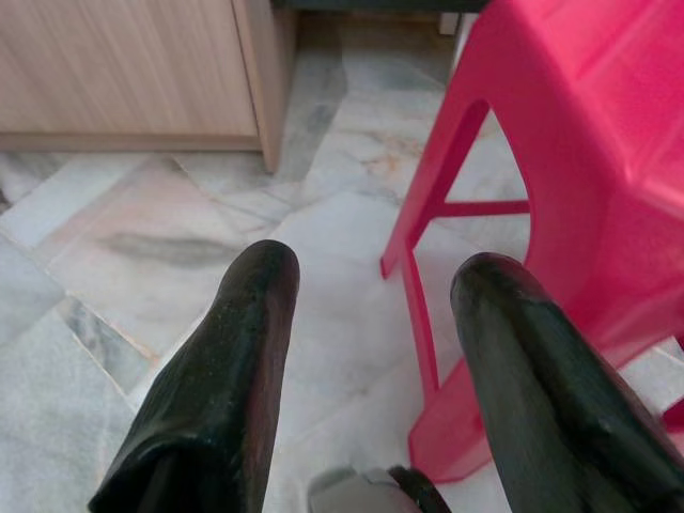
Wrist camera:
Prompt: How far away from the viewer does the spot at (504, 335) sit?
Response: 75 mm.

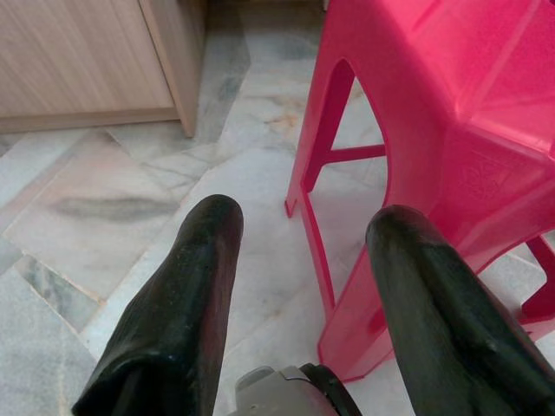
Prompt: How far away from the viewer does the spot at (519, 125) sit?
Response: 168 mm.

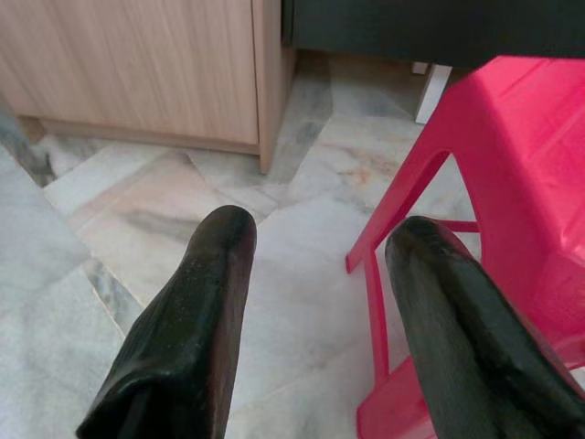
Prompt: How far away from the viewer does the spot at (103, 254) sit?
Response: 732 mm.

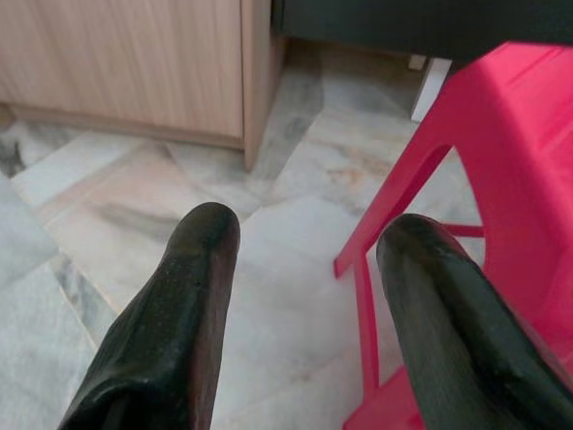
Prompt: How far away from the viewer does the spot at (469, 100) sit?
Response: 337 mm.

